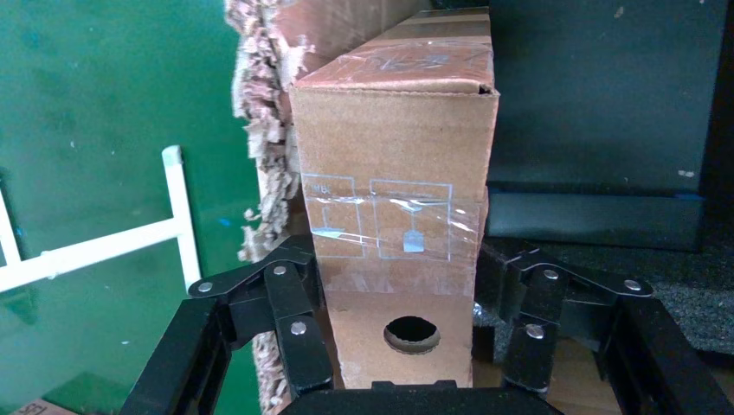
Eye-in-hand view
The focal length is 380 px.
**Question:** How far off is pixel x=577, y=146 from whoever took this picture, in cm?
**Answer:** Around 31 cm.

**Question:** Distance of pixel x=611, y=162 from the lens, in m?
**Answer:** Around 0.31 m.

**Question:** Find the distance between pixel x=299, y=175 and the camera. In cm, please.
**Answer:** Around 16 cm.

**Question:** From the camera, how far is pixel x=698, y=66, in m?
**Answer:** Around 0.27 m.

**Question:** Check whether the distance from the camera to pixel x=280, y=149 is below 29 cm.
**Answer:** Yes.

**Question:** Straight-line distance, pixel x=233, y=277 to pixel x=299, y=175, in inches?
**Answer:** Around 2 in.

